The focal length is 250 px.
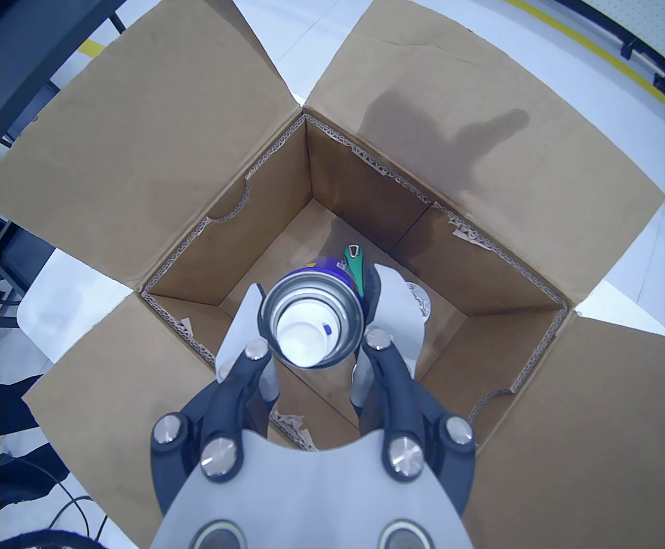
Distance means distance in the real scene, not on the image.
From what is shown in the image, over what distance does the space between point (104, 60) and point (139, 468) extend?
11.26 inches

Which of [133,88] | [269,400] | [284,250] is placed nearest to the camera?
[269,400]

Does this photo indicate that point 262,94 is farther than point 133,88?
Yes

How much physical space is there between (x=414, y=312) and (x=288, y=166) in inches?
8.87

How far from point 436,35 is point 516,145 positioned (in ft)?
0.379

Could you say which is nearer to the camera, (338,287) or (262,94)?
(338,287)

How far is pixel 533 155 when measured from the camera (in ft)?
0.606

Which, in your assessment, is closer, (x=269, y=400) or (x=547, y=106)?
(x=269, y=400)

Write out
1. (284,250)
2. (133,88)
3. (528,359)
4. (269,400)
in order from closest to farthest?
(269,400)
(133,88)
(528,359)
(284,250)

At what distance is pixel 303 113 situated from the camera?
23.6cm

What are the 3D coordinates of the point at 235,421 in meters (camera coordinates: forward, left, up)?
(0.066, 0.024, -0.037)

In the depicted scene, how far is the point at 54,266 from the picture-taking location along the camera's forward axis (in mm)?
397

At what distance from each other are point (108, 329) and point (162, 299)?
0.045 metres

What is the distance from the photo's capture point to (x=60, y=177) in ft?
0.524

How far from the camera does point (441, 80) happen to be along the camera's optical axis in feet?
0.637

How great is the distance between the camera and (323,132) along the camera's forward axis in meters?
0.232

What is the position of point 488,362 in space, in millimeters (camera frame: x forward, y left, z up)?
(246, -164, -84)

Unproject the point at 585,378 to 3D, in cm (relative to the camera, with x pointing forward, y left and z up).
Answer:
(16.6, -18.7, -7.0)

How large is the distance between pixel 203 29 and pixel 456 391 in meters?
0.396

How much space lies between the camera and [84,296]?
38.3 centimetres

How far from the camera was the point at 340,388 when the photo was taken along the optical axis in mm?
340

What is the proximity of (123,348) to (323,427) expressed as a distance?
19.9 cm

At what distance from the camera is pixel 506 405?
0.197 metres
